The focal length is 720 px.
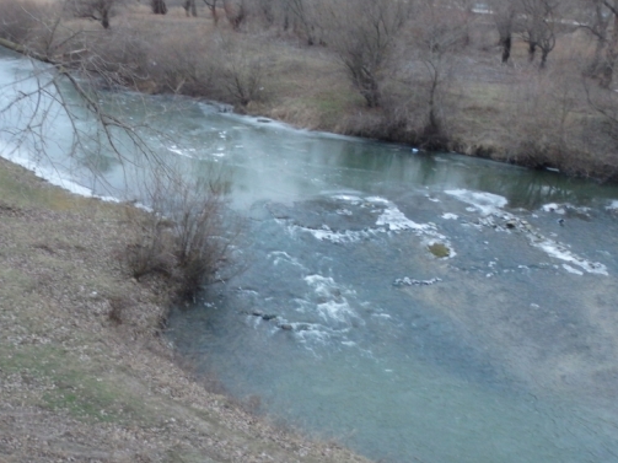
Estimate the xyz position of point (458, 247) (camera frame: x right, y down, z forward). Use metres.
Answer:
(4.36, 0.47, 21.11)

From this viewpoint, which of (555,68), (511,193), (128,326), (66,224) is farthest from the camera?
(555,68)

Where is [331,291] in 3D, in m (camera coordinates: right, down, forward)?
(0.53, 1.46, 17.44)

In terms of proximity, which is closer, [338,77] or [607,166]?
[607,166]

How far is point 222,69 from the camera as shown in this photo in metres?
37.3

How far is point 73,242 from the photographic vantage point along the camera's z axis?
17313 millimetres

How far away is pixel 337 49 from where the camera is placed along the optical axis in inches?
1397

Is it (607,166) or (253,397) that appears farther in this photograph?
(607,166)

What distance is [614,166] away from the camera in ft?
97.1

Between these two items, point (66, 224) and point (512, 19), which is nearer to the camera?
point (66, 224)

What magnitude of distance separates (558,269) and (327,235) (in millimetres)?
6476

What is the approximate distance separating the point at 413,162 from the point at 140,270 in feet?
55.8

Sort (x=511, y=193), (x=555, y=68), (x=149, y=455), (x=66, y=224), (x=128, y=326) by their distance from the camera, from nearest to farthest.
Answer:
(x=149, y=455) → (x=128, y=326) → (x=66, y=224) → (x=511, y=193) → (x=555, y=68)

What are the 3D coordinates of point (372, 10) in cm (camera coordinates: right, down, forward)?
(298, -1038, 3405)

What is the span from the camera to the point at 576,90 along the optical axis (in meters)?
31.8

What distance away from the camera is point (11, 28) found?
306 inches

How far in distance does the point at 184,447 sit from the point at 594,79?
96.5 feet

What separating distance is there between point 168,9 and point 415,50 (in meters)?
22.1

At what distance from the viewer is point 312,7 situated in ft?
139

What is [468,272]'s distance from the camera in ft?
63.6

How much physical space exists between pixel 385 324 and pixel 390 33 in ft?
70.9

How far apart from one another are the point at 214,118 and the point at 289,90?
17.2 feet

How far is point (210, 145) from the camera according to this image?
29184mm
